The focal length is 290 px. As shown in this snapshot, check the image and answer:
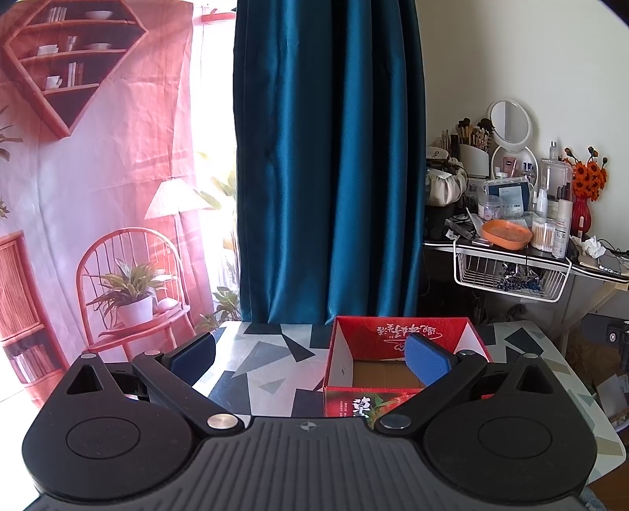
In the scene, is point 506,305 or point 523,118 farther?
point 506,305

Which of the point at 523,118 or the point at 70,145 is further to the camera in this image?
the point at 523,118

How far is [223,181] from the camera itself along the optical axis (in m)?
1.066

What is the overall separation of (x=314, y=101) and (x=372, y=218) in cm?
32.6

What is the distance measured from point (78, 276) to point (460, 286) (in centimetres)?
137.4

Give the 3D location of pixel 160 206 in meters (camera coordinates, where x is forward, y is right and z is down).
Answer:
(0.888, -0.498, -0.199)

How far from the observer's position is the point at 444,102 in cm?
94.6

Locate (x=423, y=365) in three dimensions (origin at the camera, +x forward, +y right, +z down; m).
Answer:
(0.113, 0.049, 0.042)

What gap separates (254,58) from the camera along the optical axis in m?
0.487

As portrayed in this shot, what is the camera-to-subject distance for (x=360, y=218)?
0.674 meters

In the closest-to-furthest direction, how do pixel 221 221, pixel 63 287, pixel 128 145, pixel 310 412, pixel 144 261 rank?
pixel 310 412 → pixel 63 287 → pixel 128 145 → pixel 144 261 → pixel 221 221

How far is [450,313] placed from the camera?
1.021 meters

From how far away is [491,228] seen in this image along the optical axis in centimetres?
69.0

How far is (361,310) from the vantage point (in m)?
0.795

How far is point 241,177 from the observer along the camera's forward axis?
1.976ft

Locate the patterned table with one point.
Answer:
[267, 354]

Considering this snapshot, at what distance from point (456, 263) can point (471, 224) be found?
152 millimetres

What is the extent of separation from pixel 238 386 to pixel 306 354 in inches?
7.46
